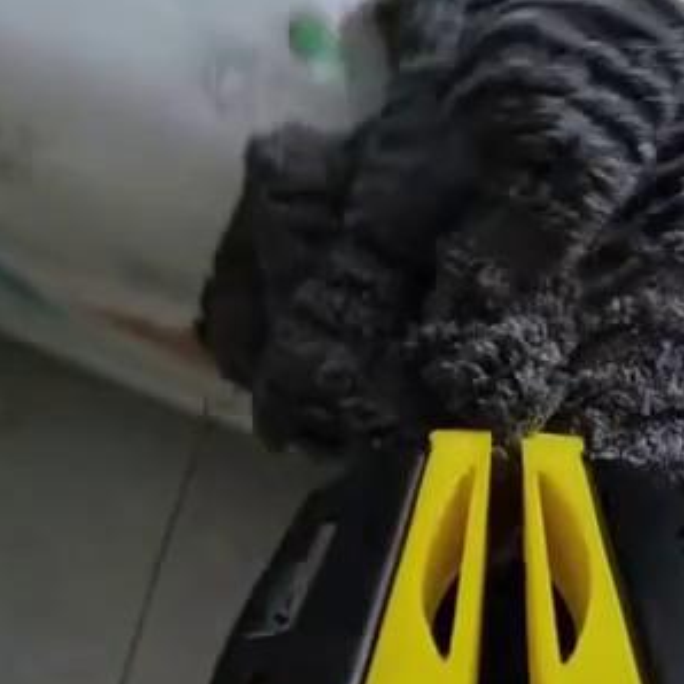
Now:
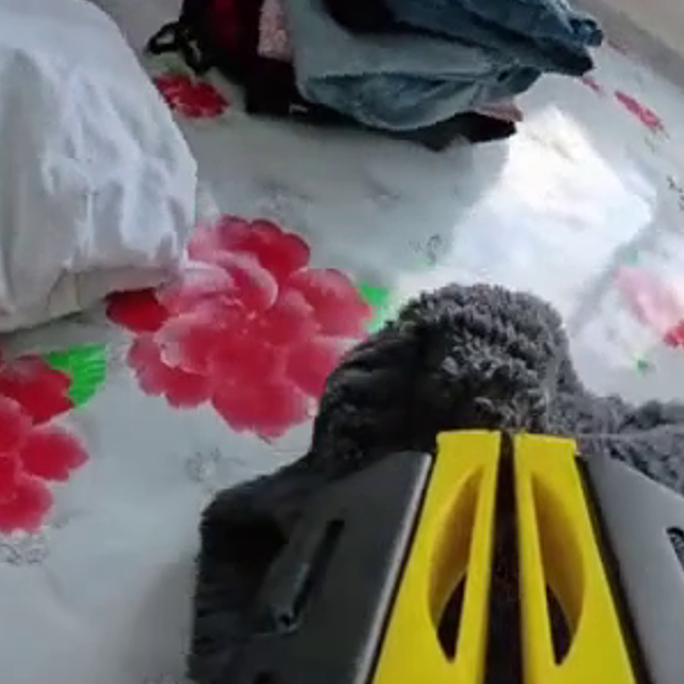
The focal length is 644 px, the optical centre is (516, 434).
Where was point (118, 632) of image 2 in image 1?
[203, 9]
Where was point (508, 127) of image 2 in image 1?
out of view
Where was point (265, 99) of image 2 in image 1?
out of view
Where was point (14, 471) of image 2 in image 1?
out of view
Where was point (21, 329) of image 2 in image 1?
out of view
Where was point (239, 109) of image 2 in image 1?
out of view
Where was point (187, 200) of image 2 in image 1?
out of view
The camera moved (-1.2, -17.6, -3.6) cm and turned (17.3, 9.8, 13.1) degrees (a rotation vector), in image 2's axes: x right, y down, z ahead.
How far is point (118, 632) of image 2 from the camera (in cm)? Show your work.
In image 1: (203, 9)
Lens distortion: too large to triangulate
Depth ≈ 28.0 cm
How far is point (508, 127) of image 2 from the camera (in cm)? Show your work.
In image 1: out of view, so can't triangulate
Depth ≈ 76.5 cm
